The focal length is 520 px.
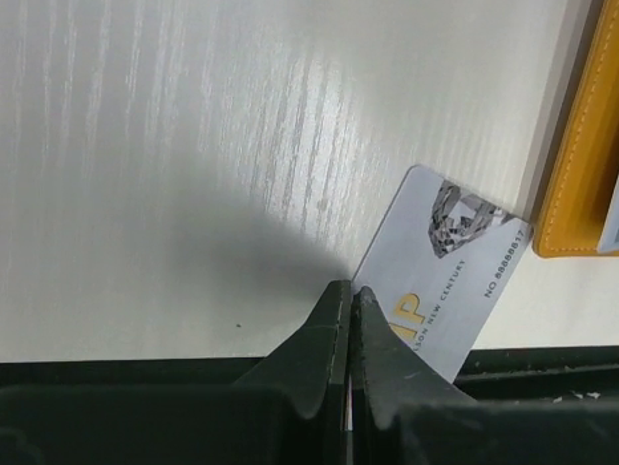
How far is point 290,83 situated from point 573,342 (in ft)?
0.495

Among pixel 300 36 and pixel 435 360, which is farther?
pixel 435 360

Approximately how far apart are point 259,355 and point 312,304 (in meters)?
0.021

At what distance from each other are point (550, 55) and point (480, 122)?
0.095ft

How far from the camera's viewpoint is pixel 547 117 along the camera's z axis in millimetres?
153

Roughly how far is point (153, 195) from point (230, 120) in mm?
25

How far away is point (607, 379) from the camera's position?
212 mm

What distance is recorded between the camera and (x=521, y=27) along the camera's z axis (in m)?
0.138

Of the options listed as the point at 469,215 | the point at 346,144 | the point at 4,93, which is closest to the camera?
the point at 4,93

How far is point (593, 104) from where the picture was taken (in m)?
0.145

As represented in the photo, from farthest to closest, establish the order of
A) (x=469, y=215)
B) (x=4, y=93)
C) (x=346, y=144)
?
1. (x=469, y=215)
2. (x=346, y=144)
3. (x=4, y=93)

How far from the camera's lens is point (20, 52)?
0.339 ft

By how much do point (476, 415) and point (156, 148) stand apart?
0.333 ft

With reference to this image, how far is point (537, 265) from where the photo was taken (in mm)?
173

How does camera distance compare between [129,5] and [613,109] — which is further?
[613,109]

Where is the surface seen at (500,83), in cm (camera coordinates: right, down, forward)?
(5.4, -4.2, 14.2)

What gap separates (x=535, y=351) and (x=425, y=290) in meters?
0.063

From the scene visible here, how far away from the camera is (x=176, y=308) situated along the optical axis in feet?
0.438

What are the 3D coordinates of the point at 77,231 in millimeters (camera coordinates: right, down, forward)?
(-52, 0, 119)

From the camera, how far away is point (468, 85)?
13.9 centimetres

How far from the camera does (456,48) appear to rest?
134 mm

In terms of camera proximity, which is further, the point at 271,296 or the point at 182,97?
the point at 271,296

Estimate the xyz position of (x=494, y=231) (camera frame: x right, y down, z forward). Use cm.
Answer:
(5.9, 0.0, 16.1)
